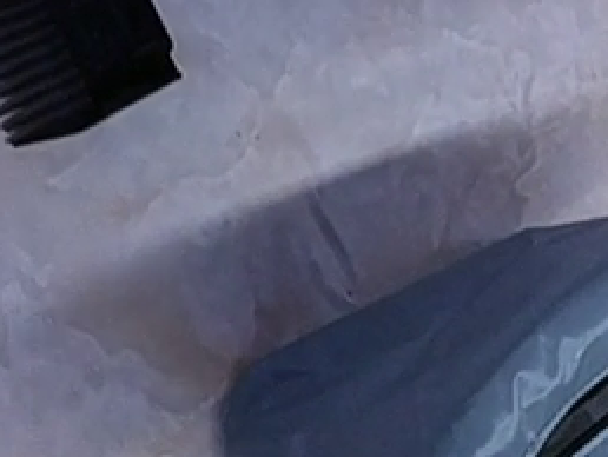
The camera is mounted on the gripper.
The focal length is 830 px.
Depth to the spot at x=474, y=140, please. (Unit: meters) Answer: Roughly 0.33 m.
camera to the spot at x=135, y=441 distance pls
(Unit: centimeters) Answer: That's 23 cm.
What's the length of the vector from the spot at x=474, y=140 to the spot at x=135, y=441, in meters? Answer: Around 0.18 m.
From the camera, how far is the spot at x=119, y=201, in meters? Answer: 0.24 m, roughly.
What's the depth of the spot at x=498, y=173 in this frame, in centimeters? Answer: The depth is 34 cm.
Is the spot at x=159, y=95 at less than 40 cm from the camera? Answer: Yes.
